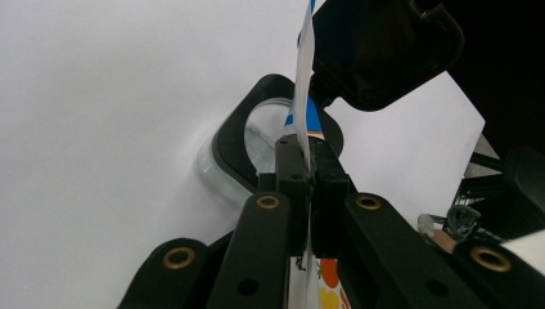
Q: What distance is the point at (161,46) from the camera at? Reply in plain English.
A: I'd say 0.237 meters.
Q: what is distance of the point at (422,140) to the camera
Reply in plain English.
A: Maybe 0.356 meters.
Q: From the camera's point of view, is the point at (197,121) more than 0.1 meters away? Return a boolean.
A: True
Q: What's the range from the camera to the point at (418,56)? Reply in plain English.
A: Somewhere near 0.153 meters.
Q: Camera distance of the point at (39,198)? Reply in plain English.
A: 0.181 meters.
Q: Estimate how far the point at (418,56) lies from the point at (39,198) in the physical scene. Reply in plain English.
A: Roughly 0.249 meters.
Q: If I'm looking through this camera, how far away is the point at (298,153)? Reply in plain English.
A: Somewhere near 0.101 meters.
